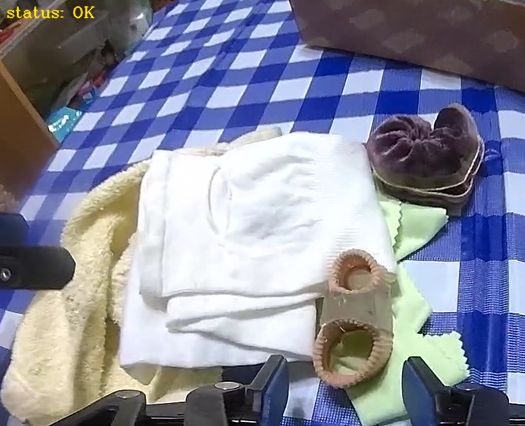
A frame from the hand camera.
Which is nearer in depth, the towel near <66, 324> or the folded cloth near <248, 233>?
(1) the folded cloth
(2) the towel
1
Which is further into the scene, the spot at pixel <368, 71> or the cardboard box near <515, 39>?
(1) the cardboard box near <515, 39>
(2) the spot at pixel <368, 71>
2
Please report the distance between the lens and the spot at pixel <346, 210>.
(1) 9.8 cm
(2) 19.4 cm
2
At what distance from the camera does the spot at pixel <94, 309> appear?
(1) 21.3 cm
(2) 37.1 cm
1
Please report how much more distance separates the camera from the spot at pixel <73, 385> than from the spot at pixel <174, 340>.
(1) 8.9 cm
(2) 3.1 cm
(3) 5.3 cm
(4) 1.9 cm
2
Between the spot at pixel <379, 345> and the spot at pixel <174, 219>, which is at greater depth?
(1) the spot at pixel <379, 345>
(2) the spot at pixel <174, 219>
2
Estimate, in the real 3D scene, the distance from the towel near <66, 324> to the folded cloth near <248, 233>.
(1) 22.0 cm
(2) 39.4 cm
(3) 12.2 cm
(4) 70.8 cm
3
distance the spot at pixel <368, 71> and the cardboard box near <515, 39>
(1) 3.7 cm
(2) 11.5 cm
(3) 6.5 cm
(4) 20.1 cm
2
